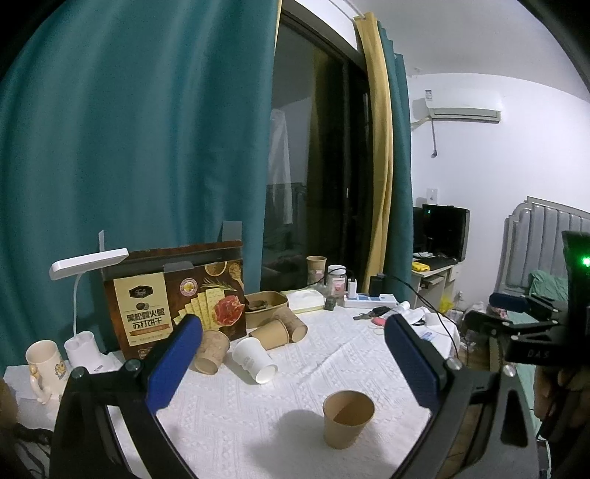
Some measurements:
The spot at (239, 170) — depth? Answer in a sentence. Its depth is about 56.3cm.
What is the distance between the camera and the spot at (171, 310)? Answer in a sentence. The depth is 42.1cm.
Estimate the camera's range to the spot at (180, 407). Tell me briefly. 30.0cm, roughly.
